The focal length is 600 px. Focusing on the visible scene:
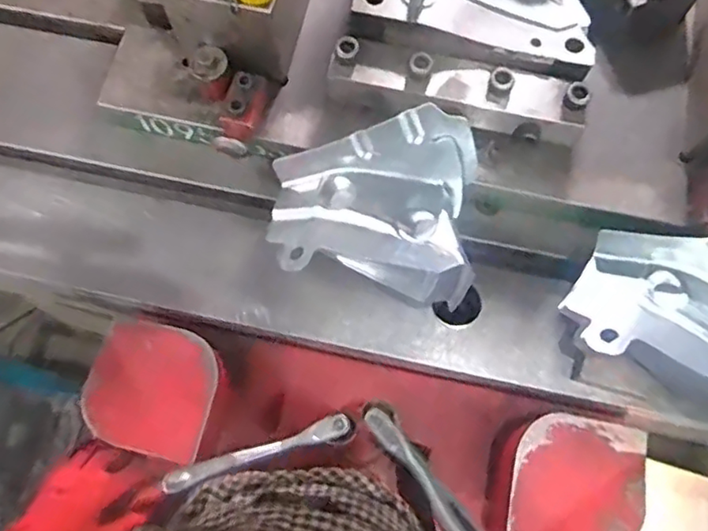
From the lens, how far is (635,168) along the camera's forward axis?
62.0cm

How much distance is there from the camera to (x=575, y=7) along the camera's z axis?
61.1cm

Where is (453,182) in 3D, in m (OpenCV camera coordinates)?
(0.097, -0.080, 0.587)

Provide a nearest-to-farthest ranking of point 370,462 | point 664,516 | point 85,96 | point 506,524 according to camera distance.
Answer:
1. point 506,524
2. point 370,462
3. point 85,96
4. point 664,516

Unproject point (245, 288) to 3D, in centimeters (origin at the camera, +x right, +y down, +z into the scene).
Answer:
(-11.5, 2.5, 63.9)

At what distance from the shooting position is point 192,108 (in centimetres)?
63.4

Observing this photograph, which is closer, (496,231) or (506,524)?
(506,524)

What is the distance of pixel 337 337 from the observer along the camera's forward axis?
638 millimetres

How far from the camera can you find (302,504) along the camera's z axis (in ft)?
1.41

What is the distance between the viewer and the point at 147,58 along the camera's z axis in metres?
0.65

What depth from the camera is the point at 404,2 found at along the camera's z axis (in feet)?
1.94

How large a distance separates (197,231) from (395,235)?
21.5 centimetres

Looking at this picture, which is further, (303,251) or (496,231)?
(496,231)

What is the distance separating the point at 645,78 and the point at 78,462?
66.4cm

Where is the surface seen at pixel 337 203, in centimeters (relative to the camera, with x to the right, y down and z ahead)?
(-1.6, -6.0, 58.2)

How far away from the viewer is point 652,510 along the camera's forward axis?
0.83 metres

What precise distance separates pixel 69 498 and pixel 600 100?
633 millimetres

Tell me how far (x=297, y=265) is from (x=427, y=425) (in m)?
0.23

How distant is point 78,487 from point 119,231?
0.799ft

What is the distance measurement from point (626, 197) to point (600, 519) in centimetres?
31.0

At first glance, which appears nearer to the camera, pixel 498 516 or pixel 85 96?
pixel 498 516

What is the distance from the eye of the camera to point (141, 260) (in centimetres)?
61.9

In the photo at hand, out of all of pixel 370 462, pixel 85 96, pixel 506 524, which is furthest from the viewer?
pixel 85 96
